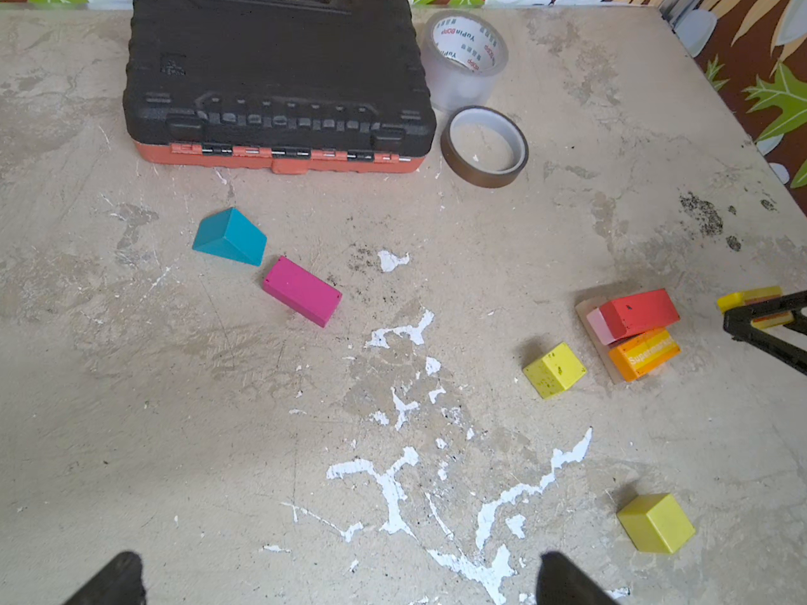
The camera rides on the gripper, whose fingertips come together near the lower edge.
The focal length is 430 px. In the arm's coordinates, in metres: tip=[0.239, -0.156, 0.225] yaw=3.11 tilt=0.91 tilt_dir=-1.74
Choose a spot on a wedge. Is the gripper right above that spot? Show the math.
Wedge: pixel (229, 235)
Going straight down, the gripper lands at: (280, 563)
Offset right in the picture ≈ -0.053 m
Offset up in the picture ≈ 0.220 m
Picture right, in the arm's axes = (cos(yaw), sin(yaw)) = (cos(3.11), sin(3.11)) = (-1.000, 0.032)
Picture up, in the arm's axes = (-sin(yaw), cos(yaw)) = (-0.032, -1.000)
Move = offset right * picture right + offset up * picture up = -0.053 * (-1.000, 0.032) + 0.220 * (-0.032, -1.000) = (0.046, -0.222) m
Target = tip + move = (0.239, -0.156) + (0.046, -0.222) = (0.285, -0.378) m
Length of the move = sqrt(0.046^2 + (-0.222)^2) = 0.227 m
Lined up (within 0.02 m)? 0.227 >= 0.02, so no
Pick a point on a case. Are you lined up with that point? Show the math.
Case: pixel (273, 66)
Going straight down, the gripper lands at: (280, 563)
Offset right in the picture ≈ -0.027 m
Offset up in the picture ≈ 0.362 m
Picture right, in the arm's axes = (cos(yaw), sin(yaw)) = (cos(3.11), sin(3.11)) = (-1.000, 0.032)
Picture up, in the arm's axes = (-sin(yaw), cos(yaw)) = (-0.032, -1.000)
Move = offset right * picture right + offset up * picture up = -0.027 * (-1.000, 0.032) + 0.362 * (-0.032, -1.000) = (0.015, -0.363) m
Target = tip + move = (0.239, -0.156) + (0.015, -0.363) = (0.254, -0.519) m
Length of the move = sqrt(0.015^2 + (-0.363)^2) = 0.363 m
Lined up (within 0.02 m)? 0.363 >= 0.02, so no
